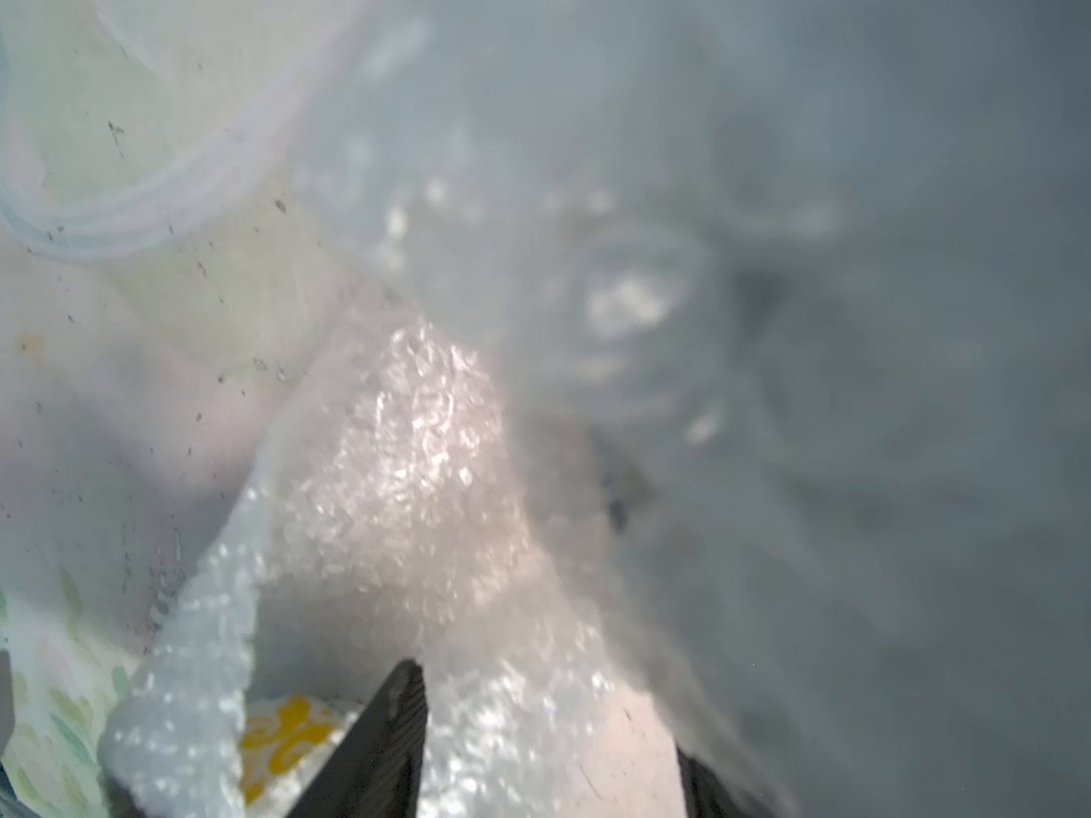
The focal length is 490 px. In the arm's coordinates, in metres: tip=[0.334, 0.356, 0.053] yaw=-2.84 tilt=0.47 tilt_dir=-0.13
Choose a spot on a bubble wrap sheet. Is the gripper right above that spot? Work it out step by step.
Bubble wrap sheet: pixel (377, 551)
Spot straight below the gripper: (592, 564)
Gap right in the image ≈ -0.063 m
Gap up in the image ≈ -0.008 m (as if seen from straight overhead; perspective puts the point's pixel above the landing spot)
Image right, in the arm's axes = (cos(yaw), sin(yaw)) = (cos(-2.84), sin(-2.84)) = (-0.955, -0.297)
Image up, in the arm's axes = (-sin(yaw), cos(yaw)) = (0.297, -0.955)
Move = gap right × image right + gap up × image up = -0.063 × (-0.955, -0.297) + (-0.008) × (0.297, -0.955) = (0.058, 0.026) m
Target = tip + move = (0.334, 0.356) + (0.058, 0.026) = (0.392, 0.382) m
Distance to move = √(0.058² + 0.026²) = 0.064 m
Lined up (within 0.02 m)? 0.064 ≥ 0.02, so no
